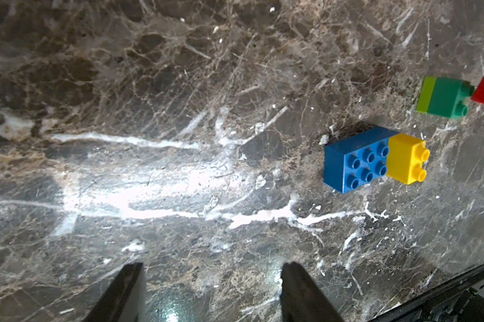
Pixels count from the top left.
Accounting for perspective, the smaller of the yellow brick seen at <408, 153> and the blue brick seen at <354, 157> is the yellow brick.
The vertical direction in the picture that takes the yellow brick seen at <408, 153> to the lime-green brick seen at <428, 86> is up.
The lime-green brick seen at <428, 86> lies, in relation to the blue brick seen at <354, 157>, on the right side of it in the image.
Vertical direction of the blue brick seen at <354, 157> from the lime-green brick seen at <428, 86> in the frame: down
